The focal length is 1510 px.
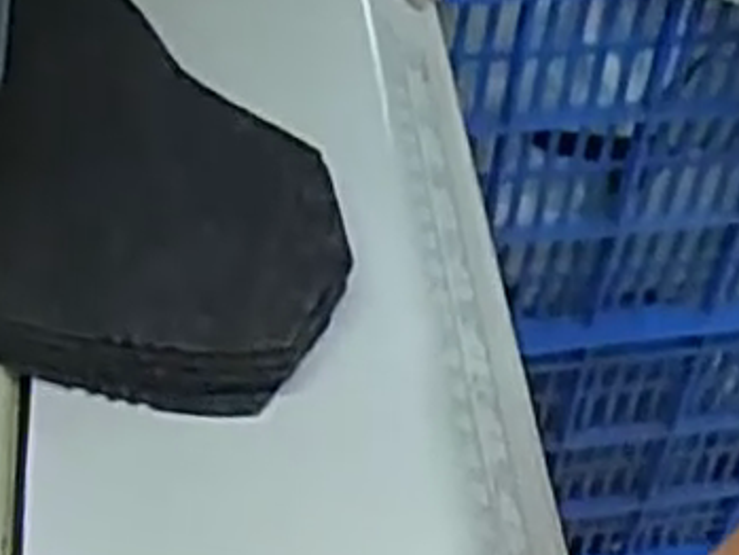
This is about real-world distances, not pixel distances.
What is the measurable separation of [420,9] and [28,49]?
13.6 cm

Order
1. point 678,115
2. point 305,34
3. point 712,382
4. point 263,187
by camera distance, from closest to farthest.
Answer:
point 263,187 → point 305,34 → point 678,115 → point 712,382

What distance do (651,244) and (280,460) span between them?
574 mm

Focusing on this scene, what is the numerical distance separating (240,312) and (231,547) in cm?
5.5

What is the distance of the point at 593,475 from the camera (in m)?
1.042

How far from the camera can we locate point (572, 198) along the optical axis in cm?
86.0

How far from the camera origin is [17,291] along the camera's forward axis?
34.3cm

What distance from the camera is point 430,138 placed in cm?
42.8

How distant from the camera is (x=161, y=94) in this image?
0.388 metres

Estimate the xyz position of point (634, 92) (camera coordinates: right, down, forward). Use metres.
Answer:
(0.141, -0.098, 0.800)

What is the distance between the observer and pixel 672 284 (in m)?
0.906

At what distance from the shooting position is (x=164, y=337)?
0.338 m

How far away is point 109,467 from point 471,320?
0.342 ft

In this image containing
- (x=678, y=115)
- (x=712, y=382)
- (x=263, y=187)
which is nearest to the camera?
(x=263, y=187)

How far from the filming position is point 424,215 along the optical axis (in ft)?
1.323

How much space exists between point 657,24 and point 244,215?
1.505ft

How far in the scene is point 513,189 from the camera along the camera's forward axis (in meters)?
0.840

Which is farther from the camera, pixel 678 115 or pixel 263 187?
pixel 678 115

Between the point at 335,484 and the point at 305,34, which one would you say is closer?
the point at 335,484

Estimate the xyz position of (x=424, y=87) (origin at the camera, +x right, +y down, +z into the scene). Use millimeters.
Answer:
(16, -56, 444)

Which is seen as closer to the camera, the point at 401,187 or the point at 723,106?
the point at 401,187

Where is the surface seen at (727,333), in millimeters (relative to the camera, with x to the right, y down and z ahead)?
(225, 35, 943)

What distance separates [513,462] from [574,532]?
0.753 meters
